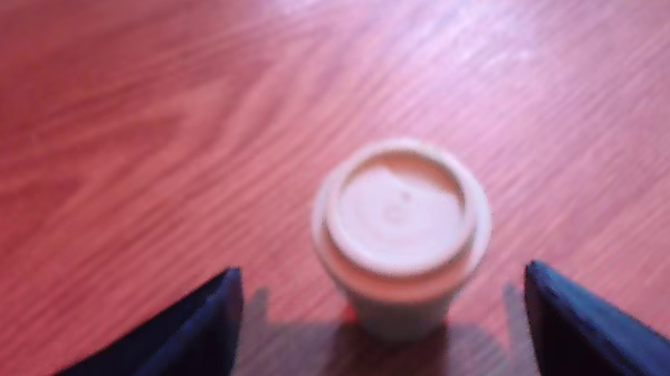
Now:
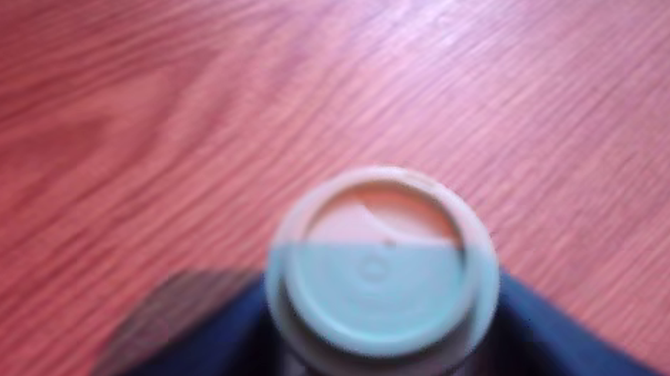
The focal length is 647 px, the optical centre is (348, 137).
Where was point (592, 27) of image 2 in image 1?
[593, 44]
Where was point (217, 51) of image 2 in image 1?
[271, 62]
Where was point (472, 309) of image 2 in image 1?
[470, 241]
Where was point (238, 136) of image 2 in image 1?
[288, 130]
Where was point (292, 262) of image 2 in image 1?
[333, 208]
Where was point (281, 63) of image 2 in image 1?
[324, 72]
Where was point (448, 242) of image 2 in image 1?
[452, 196]
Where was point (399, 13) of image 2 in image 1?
[425, 32]
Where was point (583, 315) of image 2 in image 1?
[574, 277]
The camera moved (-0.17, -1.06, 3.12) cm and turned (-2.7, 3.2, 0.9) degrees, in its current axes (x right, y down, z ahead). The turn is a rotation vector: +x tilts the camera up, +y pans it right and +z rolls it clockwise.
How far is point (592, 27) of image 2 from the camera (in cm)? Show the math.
Match in image 1: (593, 44)
Lens distortion: small
Without the rotation = (593, 44) rotated by (2.7, -3.2, -0.9) degrees = (553, 11)
Parallax in x = 553 - 592 = -39 px
Pixels from centre = 553 - 348 = 205 px
Depth = (focal length × move right - pixels from centre × move ahead) / parallax = (647 × (-0.17) - 205 × 3.12) / (-39) = (-109.99 - 639.6) / (-39) = -749.59 / (-39) = 19.2 cm
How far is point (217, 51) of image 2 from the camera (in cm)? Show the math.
Match in image 1: (271, 62)
Lens distortion: small
Without the rotation = (271, 62) rotated by (2.7, -3.2, -0.9) degrees = (232, 32)
Parallax in y = 32 - 51 = -19 px
Pixels from centre = 32 - 137 = -105 px
Depth = (focal length × move down - pixels from centre × move ahead) / parallax = (647 × (-1.06) - (-105) × 3.12) / (-19) = (-685.82 - (-327.6)) / (-19) = -358.22 / (-19) = 18.9 cm
